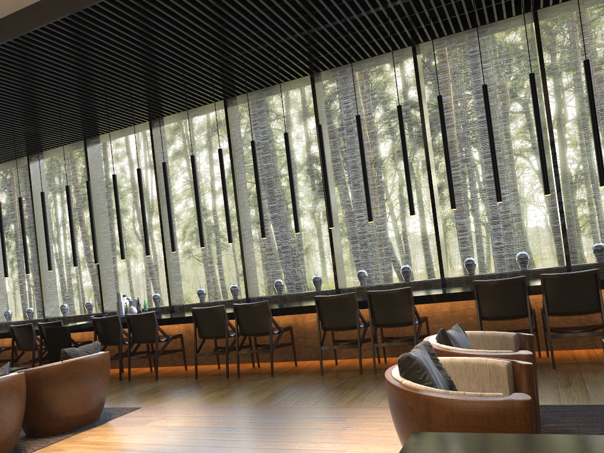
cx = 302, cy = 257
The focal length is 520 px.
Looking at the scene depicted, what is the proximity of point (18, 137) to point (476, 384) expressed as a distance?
891cm

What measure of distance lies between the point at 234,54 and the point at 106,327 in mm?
3858

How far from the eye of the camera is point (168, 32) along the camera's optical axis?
5.96m

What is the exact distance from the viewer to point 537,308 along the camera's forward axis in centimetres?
535

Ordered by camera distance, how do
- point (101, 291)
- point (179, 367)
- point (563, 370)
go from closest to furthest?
point (563, 370) < point (179, 367) < point (101, 291)

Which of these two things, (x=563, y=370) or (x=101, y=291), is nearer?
(x=563, y=370)

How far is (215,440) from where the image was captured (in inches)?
142

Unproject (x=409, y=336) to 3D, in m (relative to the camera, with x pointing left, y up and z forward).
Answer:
(-1.13, -0.83, 5.50)

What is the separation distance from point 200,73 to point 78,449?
5216 mm

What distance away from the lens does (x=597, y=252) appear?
20.4 ft

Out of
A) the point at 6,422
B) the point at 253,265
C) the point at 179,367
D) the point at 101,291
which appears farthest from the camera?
the point at 101,291

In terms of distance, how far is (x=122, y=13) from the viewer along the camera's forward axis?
5427 mm

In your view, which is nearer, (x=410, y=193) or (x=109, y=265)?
(x=410, y=193)

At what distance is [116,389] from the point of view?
600 centimetres

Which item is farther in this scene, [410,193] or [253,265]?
[253,265]

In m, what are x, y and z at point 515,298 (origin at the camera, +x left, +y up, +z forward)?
(-1.94, -0.37, 4.74)

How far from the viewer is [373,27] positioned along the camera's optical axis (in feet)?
21.2

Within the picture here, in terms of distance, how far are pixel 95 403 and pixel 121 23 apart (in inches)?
153

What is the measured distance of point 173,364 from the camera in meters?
7.26

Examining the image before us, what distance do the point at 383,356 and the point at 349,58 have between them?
13.6ft

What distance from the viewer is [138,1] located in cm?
521

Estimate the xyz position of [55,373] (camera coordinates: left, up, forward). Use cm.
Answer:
(197, -93, 417)

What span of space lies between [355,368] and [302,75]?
4.38 metres
